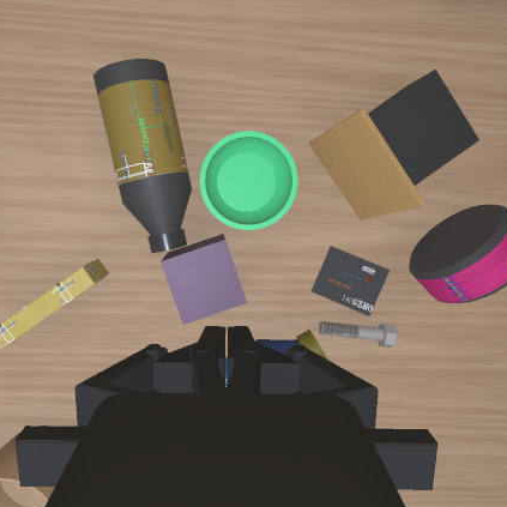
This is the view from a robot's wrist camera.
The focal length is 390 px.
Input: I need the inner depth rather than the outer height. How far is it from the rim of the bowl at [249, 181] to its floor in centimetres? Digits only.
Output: 2.1
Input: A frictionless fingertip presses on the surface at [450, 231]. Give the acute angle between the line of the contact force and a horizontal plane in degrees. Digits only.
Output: 0
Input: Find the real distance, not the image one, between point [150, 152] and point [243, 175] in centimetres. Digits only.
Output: 9.0
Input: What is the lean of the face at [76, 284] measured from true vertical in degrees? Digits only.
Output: 90
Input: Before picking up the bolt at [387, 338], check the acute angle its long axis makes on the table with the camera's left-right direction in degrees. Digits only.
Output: 8
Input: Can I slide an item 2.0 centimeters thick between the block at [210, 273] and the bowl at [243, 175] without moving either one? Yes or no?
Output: No.
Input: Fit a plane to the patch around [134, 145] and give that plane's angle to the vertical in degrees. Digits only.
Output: 80
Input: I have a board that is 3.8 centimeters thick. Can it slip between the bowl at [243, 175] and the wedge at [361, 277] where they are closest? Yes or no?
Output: Yes.
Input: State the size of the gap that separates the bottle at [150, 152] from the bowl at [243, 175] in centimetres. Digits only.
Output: 0.7
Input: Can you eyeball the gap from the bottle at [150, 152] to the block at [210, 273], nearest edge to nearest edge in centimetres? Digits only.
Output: 0.4
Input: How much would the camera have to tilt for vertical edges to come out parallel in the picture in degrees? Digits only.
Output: 80
